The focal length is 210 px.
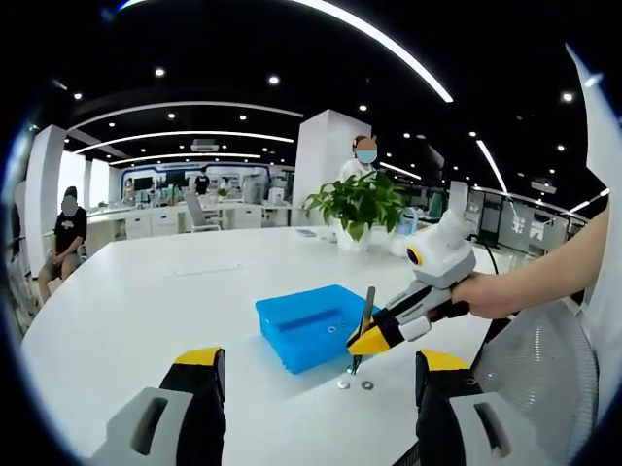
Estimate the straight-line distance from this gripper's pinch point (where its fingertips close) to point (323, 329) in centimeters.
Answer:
22.7

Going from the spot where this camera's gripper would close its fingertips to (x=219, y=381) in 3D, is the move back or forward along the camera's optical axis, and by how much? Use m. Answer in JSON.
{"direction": "back", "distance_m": 0.042}

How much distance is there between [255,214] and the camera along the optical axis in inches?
105.04

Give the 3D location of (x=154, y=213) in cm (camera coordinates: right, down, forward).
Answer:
(-204.3, -49.2, 182.7)

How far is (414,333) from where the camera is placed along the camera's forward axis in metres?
0.19

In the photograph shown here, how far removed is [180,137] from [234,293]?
18.131 feet

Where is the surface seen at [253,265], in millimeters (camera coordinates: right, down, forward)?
(-209, 36, 592)

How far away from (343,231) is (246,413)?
0.74 metres

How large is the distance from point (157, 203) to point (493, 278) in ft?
18.84

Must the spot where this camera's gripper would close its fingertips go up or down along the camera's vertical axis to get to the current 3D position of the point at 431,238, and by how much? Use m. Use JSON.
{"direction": "up", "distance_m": 0.075}

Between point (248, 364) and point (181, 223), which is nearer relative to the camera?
point (248, 364)

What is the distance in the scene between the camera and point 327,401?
0.20 m

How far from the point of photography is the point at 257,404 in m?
0.18

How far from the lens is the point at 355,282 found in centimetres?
54.2

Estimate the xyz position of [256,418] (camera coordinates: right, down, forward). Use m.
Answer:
(-0.071, 0.177, 0.158)

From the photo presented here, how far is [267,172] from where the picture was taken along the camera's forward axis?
488.9 centimetres

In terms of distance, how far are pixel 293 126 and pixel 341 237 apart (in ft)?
13.83

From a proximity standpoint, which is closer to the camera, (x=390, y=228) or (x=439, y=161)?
(x=390, y=228)

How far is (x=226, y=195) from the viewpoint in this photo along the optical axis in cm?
465.0

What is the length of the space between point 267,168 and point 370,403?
545.4 centimetres

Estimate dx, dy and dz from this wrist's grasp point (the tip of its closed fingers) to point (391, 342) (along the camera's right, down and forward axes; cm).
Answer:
(7.2, 3.9, 8.6)

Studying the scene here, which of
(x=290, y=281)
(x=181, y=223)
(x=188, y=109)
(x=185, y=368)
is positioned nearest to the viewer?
(x=185, y=368)

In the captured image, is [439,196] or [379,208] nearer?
[379,208]

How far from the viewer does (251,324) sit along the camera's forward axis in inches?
12.76

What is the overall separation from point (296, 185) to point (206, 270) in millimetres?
3303

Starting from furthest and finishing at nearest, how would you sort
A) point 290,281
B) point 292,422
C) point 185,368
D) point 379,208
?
1. point 379,208
2. point 290,281
3. point 292,422
4. point 185,368

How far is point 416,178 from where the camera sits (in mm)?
4501
